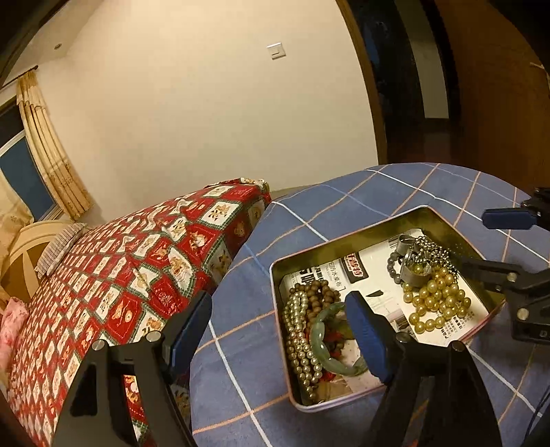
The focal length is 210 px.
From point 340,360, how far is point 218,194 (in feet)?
1.617

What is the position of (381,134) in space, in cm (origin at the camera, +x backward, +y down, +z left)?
(-109.3, -63.4, -64.6)

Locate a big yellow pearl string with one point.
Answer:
[437, 303]

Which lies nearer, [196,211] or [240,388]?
[240,388]

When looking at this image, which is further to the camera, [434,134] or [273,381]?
[434,134]

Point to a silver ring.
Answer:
(413,277)

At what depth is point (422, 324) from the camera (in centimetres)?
14.8

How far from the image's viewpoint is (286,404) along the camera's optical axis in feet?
0.454

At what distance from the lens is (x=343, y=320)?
0.182m

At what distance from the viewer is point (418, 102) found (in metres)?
1.943

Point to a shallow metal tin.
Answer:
(347, 234)

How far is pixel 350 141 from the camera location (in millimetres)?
1181

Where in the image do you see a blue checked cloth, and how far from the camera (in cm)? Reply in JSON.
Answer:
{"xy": [309, 206], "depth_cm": 34.2}

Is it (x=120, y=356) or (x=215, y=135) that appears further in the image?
(x=215, y=135)

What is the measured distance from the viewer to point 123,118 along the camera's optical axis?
1.277 m

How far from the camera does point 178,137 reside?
1.373 metres

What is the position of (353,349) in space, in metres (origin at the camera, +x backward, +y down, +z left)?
(-0.163, 0.102, -0.069)

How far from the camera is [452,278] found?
0.494ft

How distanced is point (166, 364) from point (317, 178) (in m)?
1.471

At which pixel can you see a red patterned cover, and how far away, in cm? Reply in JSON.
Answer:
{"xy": [120, 275], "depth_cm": 38.6}

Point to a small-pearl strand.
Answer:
(297, 340)

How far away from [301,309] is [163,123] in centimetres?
172.7

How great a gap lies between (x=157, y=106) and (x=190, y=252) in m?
1.516
